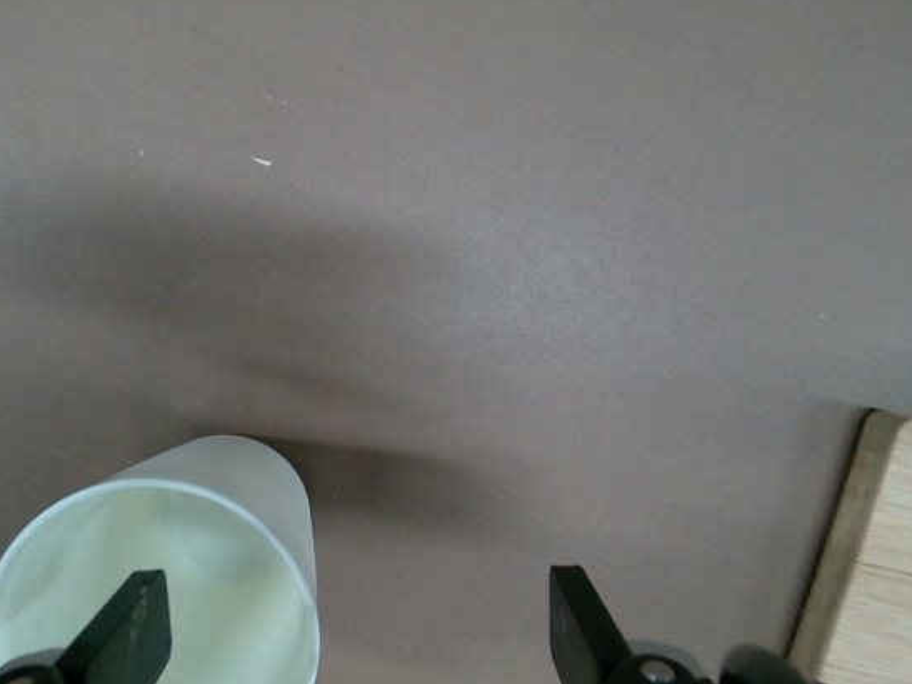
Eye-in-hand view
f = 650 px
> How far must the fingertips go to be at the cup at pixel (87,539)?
Measured from the fingertips, the cup is 7.3 centimeters away.
